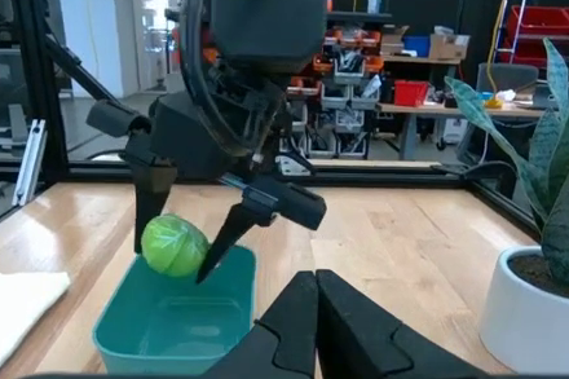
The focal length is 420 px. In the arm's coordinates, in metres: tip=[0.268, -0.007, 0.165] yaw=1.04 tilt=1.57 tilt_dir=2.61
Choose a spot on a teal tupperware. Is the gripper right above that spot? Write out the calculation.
Teal tupperware: at (173, 322)
Where the gripper would land: below the image
Offset right in the image ≈ -0.096 m
Offset up in the image ≈ 0.211 m
Image right, in the arm's axes = (cos(yaw), sin(yaw)) = (cos(1.04), sin(1.04)) = (0.506, 0.862)
Image up, in the arm's axes = (-sin(yaw), cos(yaw)) = (-0.862, 0.506)
Move = offset right × image right + offset up × image up = -0.096 × (0.506, 0.862) + 0.211 × (-0.862, 0.506) = (-0.230, 0.024) m
Target = tip + move = (0.268, -0.007) + (-0.230, 0.024) = (0.038, 0.017) m
Length of the move = √((-0.230)² + 0.024²) = 0.231 m
Lined up (within 0.02 m)? 0.231 ≥ 0.02, so no
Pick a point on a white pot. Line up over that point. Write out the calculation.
White pot: at (550, 334)
Where the gripper would land: below the image
Offset right in the image ≈ 0.193 m
Offset up in the image ≈ 0.160 m
Image right, in the arm's axes = (cos(yaw), sin(yaw)) = (cos(1.04), sin(1.04)) = (0.506, 0.862)
Image up, in the arm's axes = (-sin(yaw), cos(yaw)) = (-0.862, 0.506)
Move = offset right × image right + offset up × image up = 0.193 × (0.506, 0.862) + 0.160 × (-0.862, 0.506) = (-0.040, 0.247) m
Target = tip + move = (0.268, -0.007) + (-0.040, 0.247) = (0.228, 0.240) m
Length of the move = √((-0.040)² + 0.247²) = 0.250 m
Lined up to begin with (within 0.02 m)? 0.250 ≥ 0.02, so no
